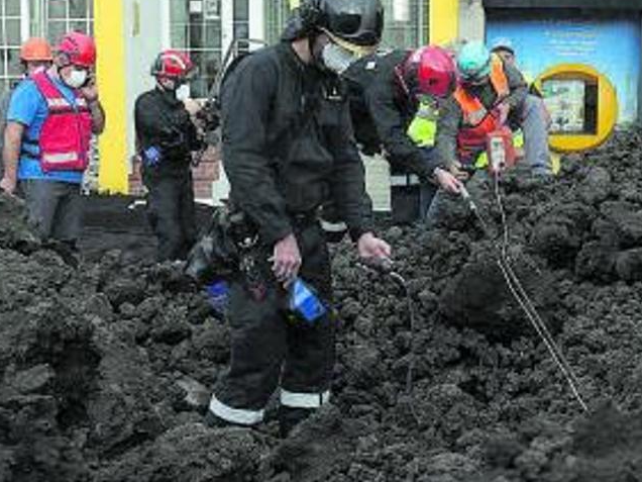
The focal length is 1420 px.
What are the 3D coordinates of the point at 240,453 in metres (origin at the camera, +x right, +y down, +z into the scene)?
(-0.27, 0.71, 4.81)

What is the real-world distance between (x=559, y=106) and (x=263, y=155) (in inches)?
442

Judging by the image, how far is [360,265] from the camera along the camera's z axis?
8063mm

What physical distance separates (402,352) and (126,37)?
34.5 feet

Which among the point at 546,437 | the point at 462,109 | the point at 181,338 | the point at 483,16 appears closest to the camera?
the point at 546,437

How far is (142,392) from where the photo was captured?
20.3ft

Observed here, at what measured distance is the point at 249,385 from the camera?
18.6 ft

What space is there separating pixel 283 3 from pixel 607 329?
11.3 meters

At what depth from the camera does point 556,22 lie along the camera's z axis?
625 inches

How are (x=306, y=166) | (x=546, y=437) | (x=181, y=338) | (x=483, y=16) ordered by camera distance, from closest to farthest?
(x=546, y=437), (x=306, y=166), (x=181, y=338), (x=483, y=16)

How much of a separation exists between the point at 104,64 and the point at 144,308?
30.8ft

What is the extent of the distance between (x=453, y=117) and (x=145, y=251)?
3.67 metres

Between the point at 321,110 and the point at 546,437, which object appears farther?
the point at 321,110

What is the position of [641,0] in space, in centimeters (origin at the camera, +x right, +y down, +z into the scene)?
(359, -270, 1569)

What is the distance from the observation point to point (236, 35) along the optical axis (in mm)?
16700

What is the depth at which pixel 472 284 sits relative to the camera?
20.7 ft

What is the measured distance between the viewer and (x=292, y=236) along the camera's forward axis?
5.41 meters

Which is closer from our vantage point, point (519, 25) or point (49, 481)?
point (49, 481)

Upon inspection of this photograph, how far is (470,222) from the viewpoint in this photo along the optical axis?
7869 millimetres

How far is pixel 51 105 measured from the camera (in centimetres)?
935

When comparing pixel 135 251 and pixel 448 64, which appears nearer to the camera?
pixel 448 64

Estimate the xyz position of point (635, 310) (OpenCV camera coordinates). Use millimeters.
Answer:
(1334, 296, 5947)

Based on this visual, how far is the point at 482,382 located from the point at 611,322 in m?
0.61
